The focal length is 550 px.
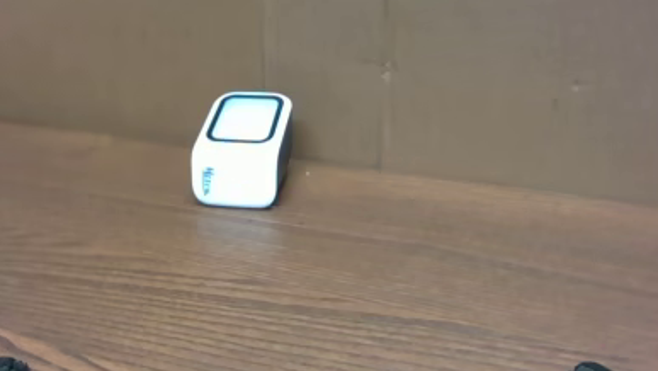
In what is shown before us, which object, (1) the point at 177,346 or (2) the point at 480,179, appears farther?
(2) the point at 480,179

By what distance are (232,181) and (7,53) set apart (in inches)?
19.53

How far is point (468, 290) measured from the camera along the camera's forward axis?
1.442 feet

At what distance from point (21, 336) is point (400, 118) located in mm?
430

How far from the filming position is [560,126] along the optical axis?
0.577 m

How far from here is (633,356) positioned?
14.71 inches

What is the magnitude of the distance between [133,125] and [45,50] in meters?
0.172

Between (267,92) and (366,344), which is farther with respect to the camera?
(267,92)

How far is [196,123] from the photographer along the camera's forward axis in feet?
2.381

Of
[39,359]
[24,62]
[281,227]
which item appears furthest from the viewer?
[24,62]

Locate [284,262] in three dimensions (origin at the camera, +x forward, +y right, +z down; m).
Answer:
(0.473, -0.039, 0.067)

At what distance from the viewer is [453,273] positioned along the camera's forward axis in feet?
1.515

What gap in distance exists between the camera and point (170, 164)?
67.5 cm

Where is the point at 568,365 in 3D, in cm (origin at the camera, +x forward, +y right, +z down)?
(36.6, 15.6, 11.7)

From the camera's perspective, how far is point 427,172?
0.645 metres

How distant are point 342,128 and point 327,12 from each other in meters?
0.134

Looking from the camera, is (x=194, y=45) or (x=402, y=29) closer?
(x=402, y=29)

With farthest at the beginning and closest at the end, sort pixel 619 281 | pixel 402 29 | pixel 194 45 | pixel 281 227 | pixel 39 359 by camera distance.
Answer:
1. pixel 194 45
2. pixel 402 29
3. pixel 281 227
4. pixel 619 281
5. pixel 39 359

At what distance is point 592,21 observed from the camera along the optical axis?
20.82 inches

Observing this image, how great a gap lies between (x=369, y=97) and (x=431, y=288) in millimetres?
265

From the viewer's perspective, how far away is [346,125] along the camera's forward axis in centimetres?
65.5

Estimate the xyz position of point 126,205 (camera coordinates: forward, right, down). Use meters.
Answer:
(0.571, -0.214, 0.021)

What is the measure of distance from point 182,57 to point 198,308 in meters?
0.389
